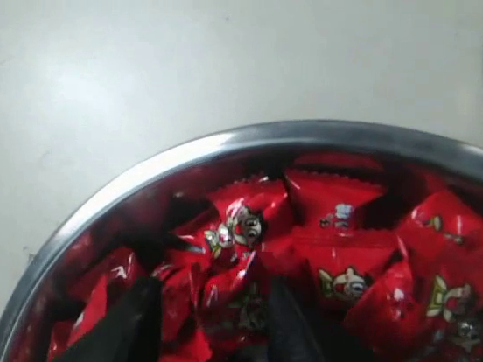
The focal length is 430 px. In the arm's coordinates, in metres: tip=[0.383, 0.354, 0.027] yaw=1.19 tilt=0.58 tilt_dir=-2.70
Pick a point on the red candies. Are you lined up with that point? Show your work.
Red candies: at (323, 262)
Spot straight below the gripper: (241, 292)
Error right in the image ≈ 0.026 m
Error up in the image ≈ 0.011 m
Image right, in the arm's axes = (cos(yaw), sin(yaw)) = (cos(1.19), sin(1.19)) = (0.372, 0.928)
Image up, in the arm's axes = (-sin(yaw), cos(yaw)) = (-0.928, 0.372)
Move = error right × image right + error up × image up = 0.026 × (0.372, 0.928) + 0.011 × (-0.928, 0.372) = (-0.001, 0.028) m
Target = tip + move = (0.383, 0.354) + (-0.001, 0.028) = (0.382, 0.382) m
Distance to move = √((-0.001)² + 0.028²) = 0.028 m
Lined up (within 0.02 m)? 0.028 ≥ 0.02, so no
